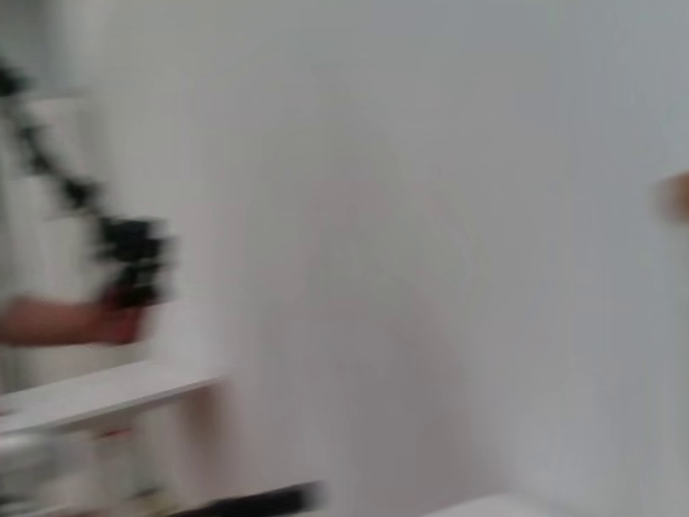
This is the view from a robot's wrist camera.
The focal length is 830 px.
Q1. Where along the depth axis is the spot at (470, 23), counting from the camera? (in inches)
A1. 34.9 in

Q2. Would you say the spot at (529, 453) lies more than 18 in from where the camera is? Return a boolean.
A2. true

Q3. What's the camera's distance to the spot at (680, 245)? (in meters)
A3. 0.673 m

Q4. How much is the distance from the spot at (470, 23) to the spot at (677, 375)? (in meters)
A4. 0.424 m

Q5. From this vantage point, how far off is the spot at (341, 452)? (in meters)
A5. 1.462 m

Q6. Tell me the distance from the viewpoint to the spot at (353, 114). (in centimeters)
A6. 118.9 cm

